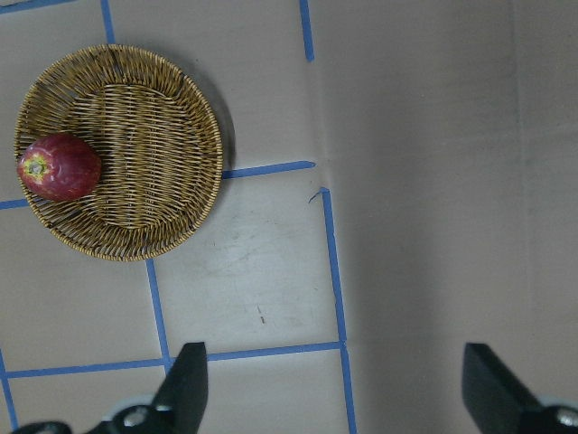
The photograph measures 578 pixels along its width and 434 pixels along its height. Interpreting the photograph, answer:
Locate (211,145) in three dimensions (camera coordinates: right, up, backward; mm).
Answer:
(-96, 84, -493)

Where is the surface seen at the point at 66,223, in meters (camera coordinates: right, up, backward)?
(-0.277, -0.009, -0.509)

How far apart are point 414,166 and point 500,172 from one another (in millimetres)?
103

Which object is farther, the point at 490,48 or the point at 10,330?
the point at 10,330

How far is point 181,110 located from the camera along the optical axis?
0.501 m

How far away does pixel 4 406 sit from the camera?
573 mm

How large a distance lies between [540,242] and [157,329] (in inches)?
19.53

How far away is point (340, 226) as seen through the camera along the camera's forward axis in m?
0.520

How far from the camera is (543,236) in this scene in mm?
510

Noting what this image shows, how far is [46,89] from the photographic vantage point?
49.0cm

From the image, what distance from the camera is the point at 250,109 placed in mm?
508

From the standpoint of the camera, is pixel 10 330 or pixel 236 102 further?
pixel 10 330

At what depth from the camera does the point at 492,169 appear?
502 millimetres

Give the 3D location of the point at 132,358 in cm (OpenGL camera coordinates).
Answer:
(-21.4, -18.9, -55.5)

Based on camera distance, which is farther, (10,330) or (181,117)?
(10,330)

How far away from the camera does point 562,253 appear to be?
51.1cm

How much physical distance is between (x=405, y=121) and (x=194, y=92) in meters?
0.249

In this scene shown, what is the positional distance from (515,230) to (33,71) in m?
0.624

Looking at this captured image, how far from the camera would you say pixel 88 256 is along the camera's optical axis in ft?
1.772

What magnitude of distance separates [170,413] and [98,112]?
48.1 cm

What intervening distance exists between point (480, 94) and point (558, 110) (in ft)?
0.307
